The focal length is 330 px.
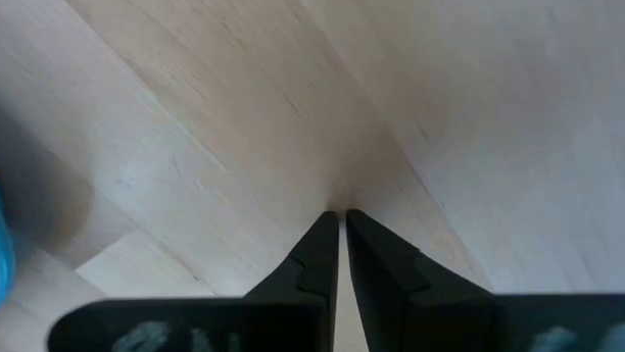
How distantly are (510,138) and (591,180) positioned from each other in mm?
29

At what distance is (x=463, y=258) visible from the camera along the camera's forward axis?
115mm

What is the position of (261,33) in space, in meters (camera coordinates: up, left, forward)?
(0.036, 0.013, 0.083)

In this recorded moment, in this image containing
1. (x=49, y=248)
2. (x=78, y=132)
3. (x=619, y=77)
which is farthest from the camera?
(x=49, y=248)

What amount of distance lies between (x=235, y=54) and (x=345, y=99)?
32mm

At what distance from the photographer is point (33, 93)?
9.8cm

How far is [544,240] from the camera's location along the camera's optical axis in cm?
10.8

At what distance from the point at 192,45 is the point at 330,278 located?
6.8 cm

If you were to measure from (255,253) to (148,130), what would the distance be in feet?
0.184

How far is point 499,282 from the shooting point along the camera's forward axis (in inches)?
4.67

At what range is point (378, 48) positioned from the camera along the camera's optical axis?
0.271 ft

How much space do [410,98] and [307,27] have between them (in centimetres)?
3.2

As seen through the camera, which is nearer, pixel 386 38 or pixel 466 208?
pixel 386 38

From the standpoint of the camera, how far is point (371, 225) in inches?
3.71

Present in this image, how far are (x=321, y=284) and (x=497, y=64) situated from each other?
69mm

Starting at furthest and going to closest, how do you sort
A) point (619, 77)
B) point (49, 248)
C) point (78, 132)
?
1. point (49, 248)
2. point (78, 132)
3. point (619, 77)

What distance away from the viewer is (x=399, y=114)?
3.57 inches

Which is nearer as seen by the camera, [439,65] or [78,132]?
[439,65]

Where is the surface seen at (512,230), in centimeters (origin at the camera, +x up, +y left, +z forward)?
(-1.8, -6.5, 10.7)

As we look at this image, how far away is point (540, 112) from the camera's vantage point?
0.284 feet

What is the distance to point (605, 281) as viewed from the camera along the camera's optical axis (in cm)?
11.4

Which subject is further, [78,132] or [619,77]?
[78,132]

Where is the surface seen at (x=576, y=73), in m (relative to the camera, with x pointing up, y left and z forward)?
(0.025, -0.066, 0.081)
